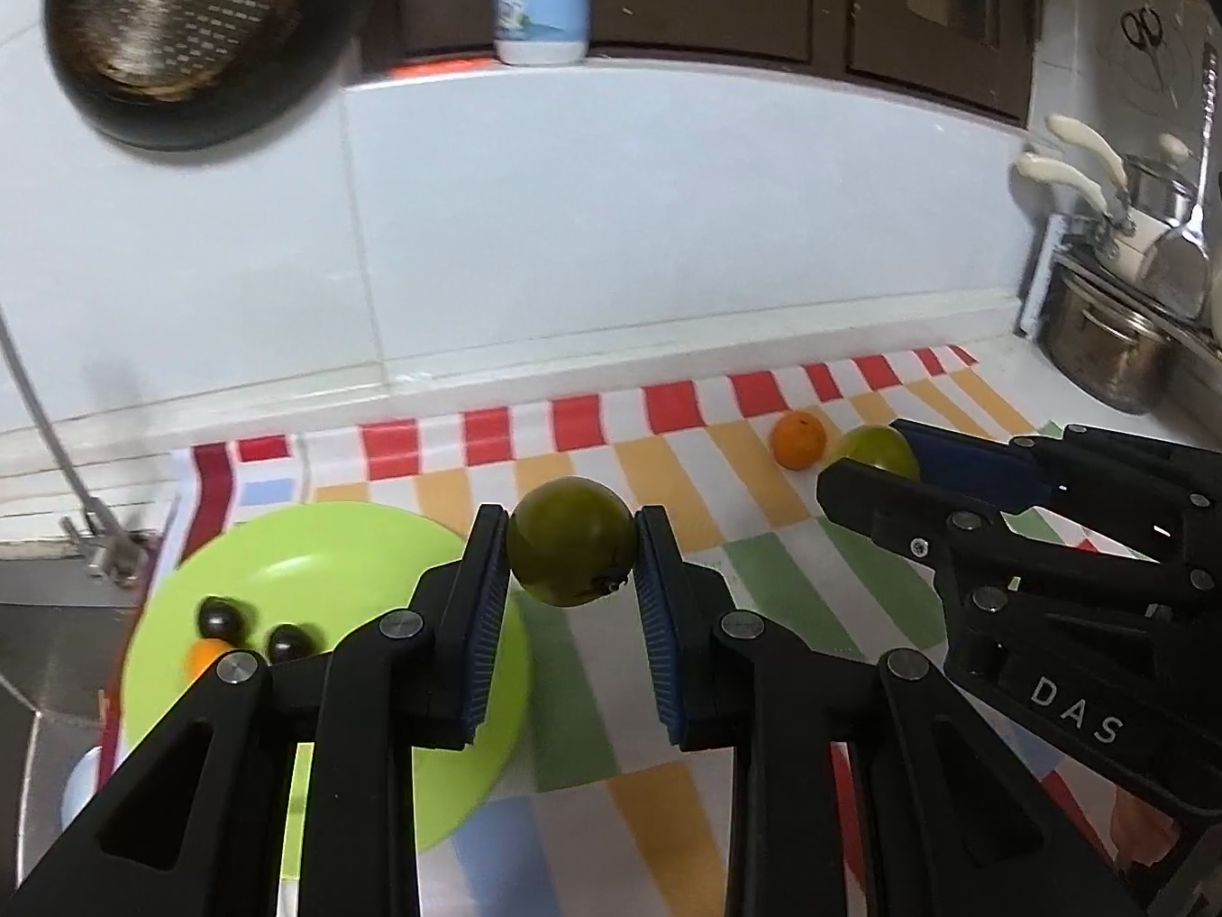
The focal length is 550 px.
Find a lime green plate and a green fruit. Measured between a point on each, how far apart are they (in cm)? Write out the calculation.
Lime green plate: at (323, 567), depth ≈ 28.4 cm
Green fruit: at (569, 535), depth ≈ 10.5 cm
Gap across the image ≈ 16.1 cm
Depth gap = 28.4 - 10.5 = 17.9 cm
Total distance = √(gap across the image² + depth gap²) = √(16.1² + 17.9²) = 24.1 cm
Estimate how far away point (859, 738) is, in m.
0.06
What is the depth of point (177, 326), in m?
0.31
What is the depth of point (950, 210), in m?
0.43
